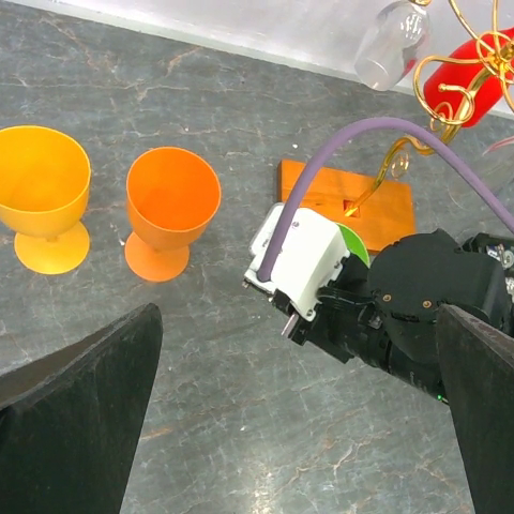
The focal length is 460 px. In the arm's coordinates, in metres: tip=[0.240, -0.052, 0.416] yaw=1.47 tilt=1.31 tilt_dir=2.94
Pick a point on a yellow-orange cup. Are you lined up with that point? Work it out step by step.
Yellow-orange cup: pixel (30, 170)
Where the gripper would land, going straight down: (167, 414)
Gap right in the image ≈ -0.155 m
Gap up in the image ≈ 0.197 m
Image right, in the arm's axes = (cos(yaw), sin(yaw)) = (cos(1.47), sin(1.47)) = (0.101, 0.995)
Image up, in the arm's axes = (-sin(yaw), cos(yaw)) = (-0.995, 0.101)
Move = gap right × image right + gap up × image up = -0.155 × (0.101, 0.995) + 0.197 × (-0.995, 0.101) = (-0.212, -0.134) m
Target = tip + move = (0.240, -0.052) + (-0.212, -0.134) = (0.028, -0.186) m
Distance to move = √((-0.212)² + (-0.134)²) = 0.251 m
Lined up (within 0.02 m)? 0.251 ≥ 0.02, so no
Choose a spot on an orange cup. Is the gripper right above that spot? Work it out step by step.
Orange cup: pixel (171, 179)
Where the gripper would land, going straight down: (167, 414)
Gap right in the image ≈ -0.032 m
Gap up in the image ≈ 0.210 m
Image right, in the arm's axes = (cos(yaw), sin(yaw)) = (cos(1.47), sin(1.47)) = (0.101, 0.995)
Image up, in the arm's axes = (-sin(yaw), cos(yaw)) = (-0.995, 0.101)
Move = gap right × image right + gap up × image up = -0.032 × (0.101, 0.995) + 0.210 × (-0.995, 0.101) = (-0.212, -0.011) m
Target = tip + move = (0.240, -0.052) + (-0.212, -0.011) = (0.028, -0.063) m
Distance to move = √((-0.212)² + (-0.011)²) = 0.212 m
Lined up (within 0.02 m)? 0.212 ≥ 0.02, so no
